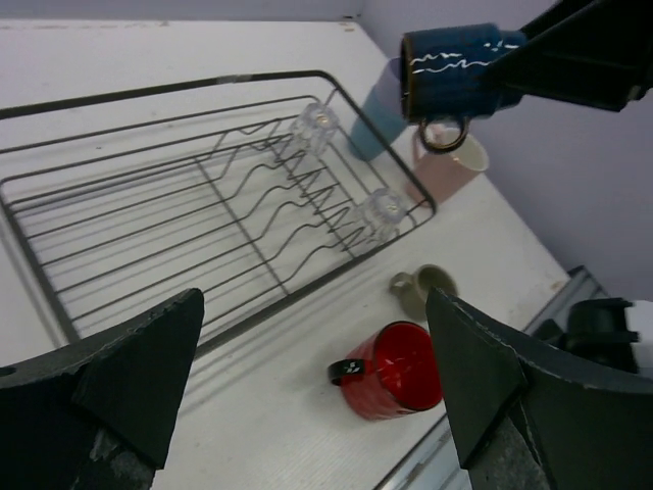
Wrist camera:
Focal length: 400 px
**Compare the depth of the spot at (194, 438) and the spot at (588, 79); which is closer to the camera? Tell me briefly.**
Looks like the spot at (588, 79).

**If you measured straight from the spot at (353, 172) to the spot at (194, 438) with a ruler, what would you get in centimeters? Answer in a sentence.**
I get 42.4 cm.

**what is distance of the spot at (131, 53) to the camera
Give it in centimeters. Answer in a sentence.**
It's 55.5 cm away.

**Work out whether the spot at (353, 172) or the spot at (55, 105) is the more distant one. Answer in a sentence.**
The spot at (353, 172) is the more distant one.

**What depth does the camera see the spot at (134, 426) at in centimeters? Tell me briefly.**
10.2 cm.

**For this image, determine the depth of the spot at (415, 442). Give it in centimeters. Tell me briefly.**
44.3 cm from the camera.

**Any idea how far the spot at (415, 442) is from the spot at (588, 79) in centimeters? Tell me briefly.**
Estimated: 38.5 cm.

